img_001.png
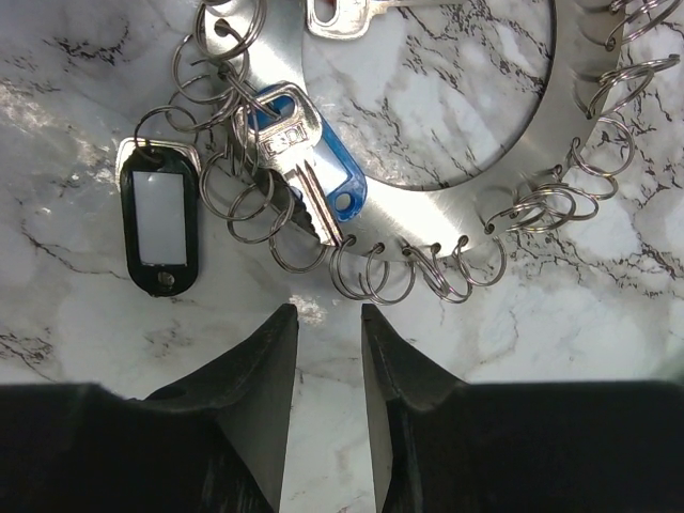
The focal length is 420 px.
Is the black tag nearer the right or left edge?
Left

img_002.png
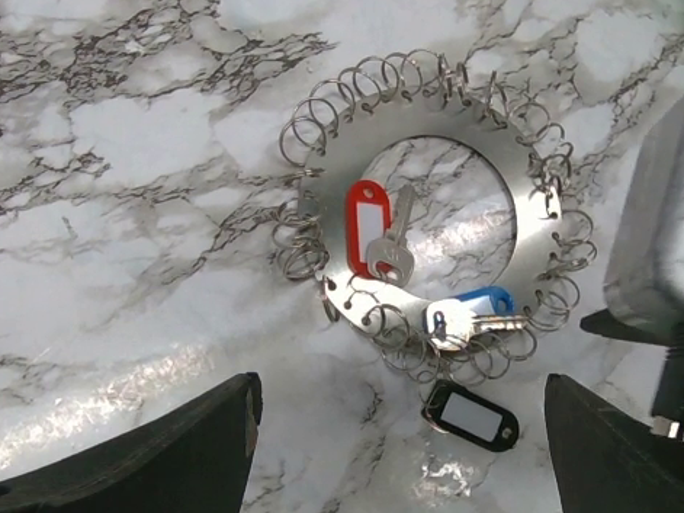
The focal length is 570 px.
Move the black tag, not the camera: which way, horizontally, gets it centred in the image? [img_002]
Left

